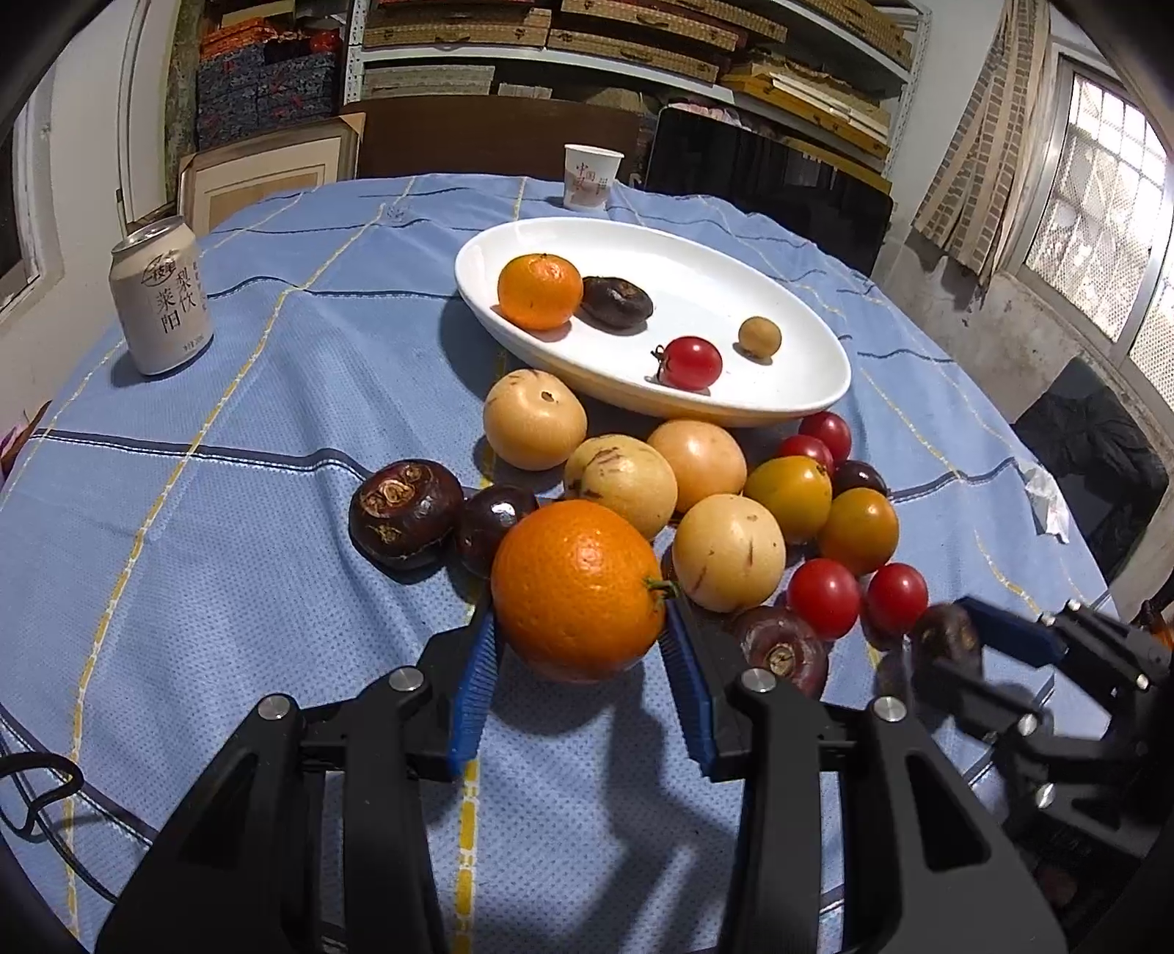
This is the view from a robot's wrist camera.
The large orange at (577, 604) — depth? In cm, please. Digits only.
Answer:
9.3
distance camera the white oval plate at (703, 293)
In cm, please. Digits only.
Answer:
33.0
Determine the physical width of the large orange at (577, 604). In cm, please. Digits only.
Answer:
3.9
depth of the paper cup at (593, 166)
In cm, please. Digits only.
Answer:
43.7
